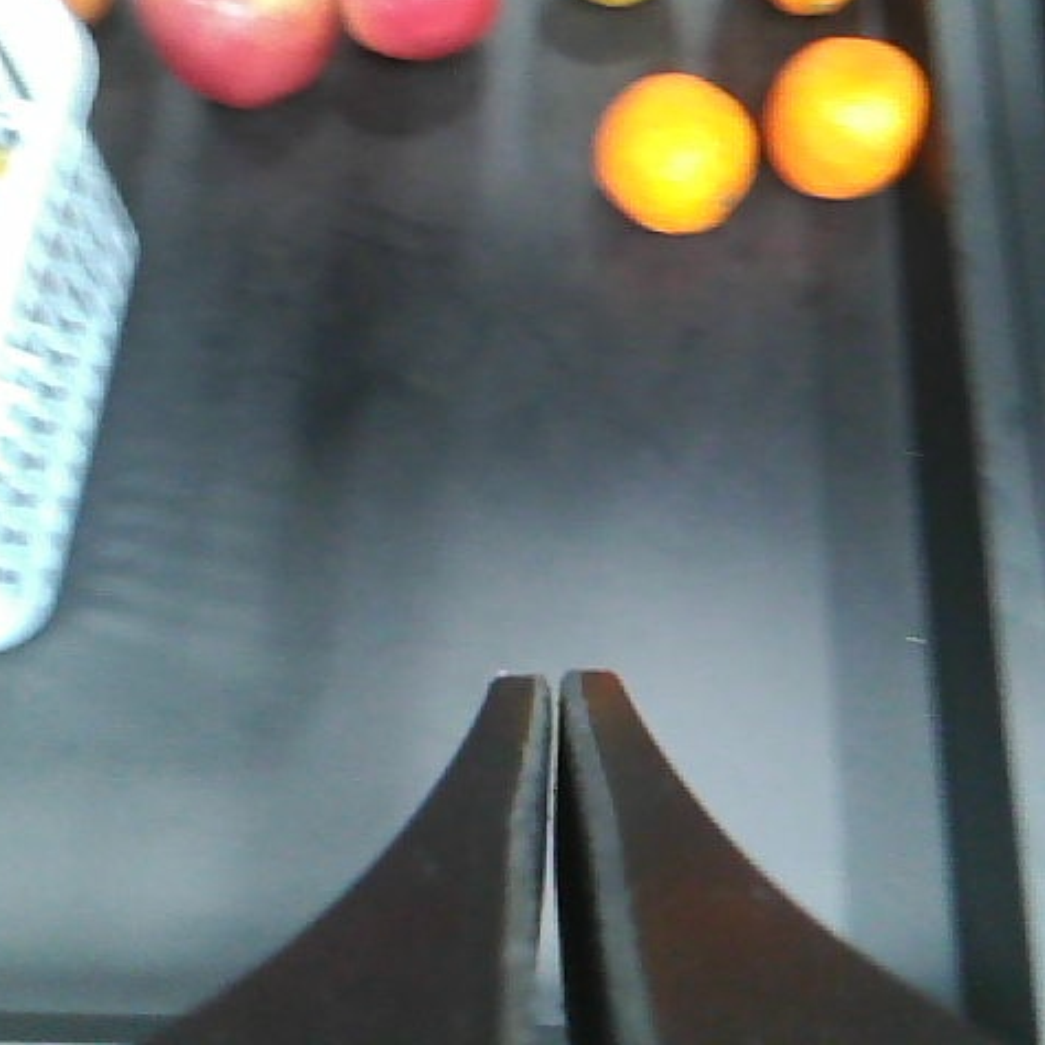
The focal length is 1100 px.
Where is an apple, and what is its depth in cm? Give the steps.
Location: (248, 47)
Opposite edges: (157, 47), (334, 47)
Size in pixels = 334 - 157 = 177 px
True size ≈ 8.5 cm
Distance from the camera = focal length · true size / size in pixels = 1100 · 8.5 / 177 = 52.8 cm
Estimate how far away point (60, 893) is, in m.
0.45
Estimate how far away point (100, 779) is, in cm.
46.5
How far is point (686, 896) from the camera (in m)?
0.08
